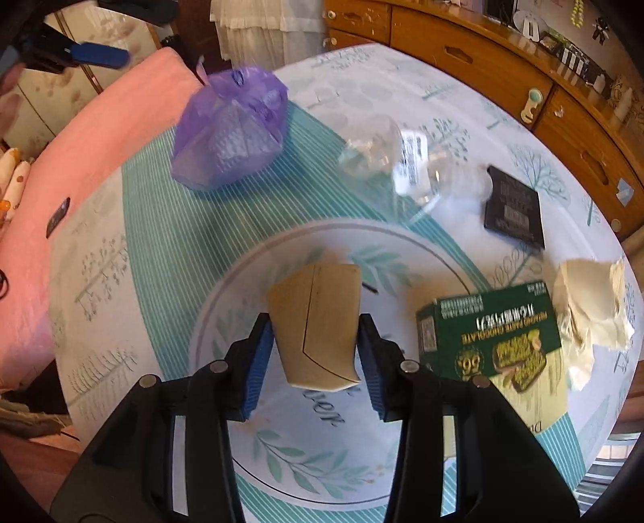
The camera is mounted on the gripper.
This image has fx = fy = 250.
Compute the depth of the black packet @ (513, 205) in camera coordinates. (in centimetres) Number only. 16.1
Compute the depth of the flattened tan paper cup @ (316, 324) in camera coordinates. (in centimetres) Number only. 11.4
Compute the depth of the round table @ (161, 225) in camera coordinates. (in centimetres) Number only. 19.7
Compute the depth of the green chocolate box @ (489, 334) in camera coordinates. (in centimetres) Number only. 10.2
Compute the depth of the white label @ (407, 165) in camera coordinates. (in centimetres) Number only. 14.9
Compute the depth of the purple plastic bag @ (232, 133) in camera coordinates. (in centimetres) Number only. 16.6
